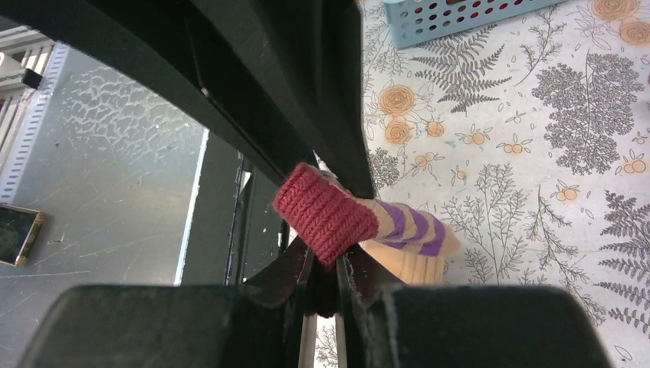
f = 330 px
How much extra depth does point (257, 257) have over point (635, 238) in millimeters? Number only. Answer: 90
Give me the range from the camera to point (210, 212). Report lengths in millimeters. Number only. Answer: 398
I'm trying to figure out if point (329, 73) or point (195, 241) is closer to the camera. Which? Answer: point (329, 73)
